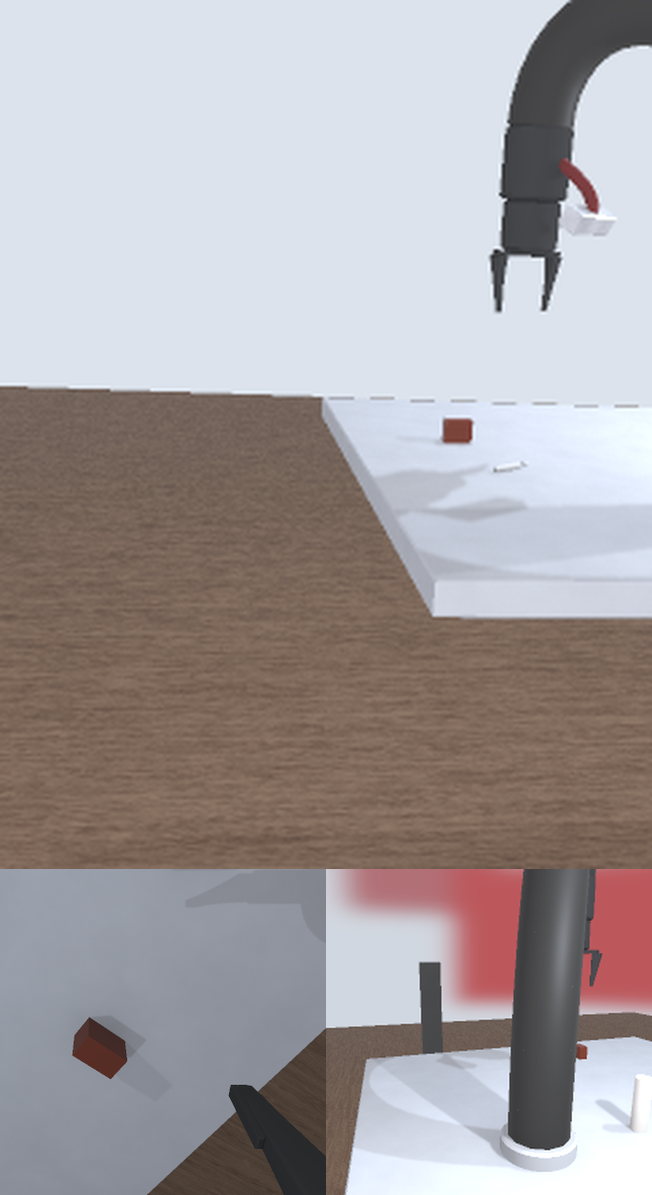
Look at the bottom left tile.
Depth of the block at (99, 1048) from the viewer?
(A) 10.7 inches
(B) 22.4 inches
(C) 5.1 inches
A
Estimate depth: the point at (233, 1125).
(A) 32.4 inches
(B) 19.8 inches
(C) 12.1 inches
(D) 53.0 inches
D
Judging by depth only, is the point at (317, 881) nearer to the viewer than the point at (27, 1088)?
(A) No
(B) Yes
B
how far away is the point at (27, 1088) from the block at (99, 1048)
(A) 6.0 inches
(B) 3.4 inches
B
what depth is the point at (210, 919) at
(A) 10.6 inches
(B) 19.0 inches
(C) 34.1 inches
A
What's the camera's distance to the point at (100, 958)?
(A) 5.3 inches
(B) 21.6 inches
(C) 10.6 inches
C
Distance of the point at (53, 1024) from camera < 6.8 inches?
(A) Yes
(B) No
B
